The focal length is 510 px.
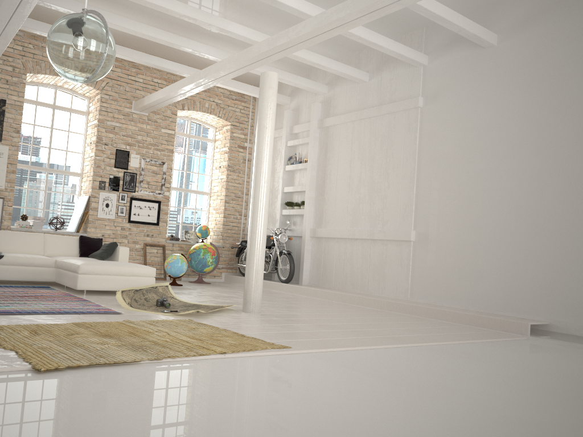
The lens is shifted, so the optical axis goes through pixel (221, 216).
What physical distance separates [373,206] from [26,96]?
705 centimetres

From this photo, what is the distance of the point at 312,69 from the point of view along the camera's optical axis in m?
10.8

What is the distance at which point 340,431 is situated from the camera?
239 cm

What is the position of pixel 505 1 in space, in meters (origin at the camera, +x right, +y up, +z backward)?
(4.18, 3.15, -7.47)

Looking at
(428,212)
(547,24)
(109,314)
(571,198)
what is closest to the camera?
(109,314)

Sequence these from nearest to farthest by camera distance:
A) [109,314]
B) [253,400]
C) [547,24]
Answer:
[253,400] < [109,314] < [547,24]

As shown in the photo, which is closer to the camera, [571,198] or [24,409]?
[24,409]

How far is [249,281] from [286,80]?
490 cm

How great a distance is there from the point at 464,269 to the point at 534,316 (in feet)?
3.80

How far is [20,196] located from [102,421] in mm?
8606

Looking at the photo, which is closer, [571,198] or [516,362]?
[516,362]

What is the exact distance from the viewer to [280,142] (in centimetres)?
1149

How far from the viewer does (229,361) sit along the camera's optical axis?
12.1 ft

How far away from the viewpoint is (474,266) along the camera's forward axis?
745cm

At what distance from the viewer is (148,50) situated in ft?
35.0

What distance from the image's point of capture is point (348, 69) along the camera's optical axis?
919cm

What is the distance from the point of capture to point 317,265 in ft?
33.1

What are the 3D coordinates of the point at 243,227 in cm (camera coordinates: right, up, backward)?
(52, -27, -1216)

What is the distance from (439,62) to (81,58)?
6.71 metres

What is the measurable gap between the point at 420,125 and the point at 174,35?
437 centimetres

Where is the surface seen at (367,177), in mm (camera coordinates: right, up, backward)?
(2668, 707, -9278)

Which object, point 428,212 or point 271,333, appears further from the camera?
point 428,212

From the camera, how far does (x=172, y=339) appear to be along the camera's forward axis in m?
4.15
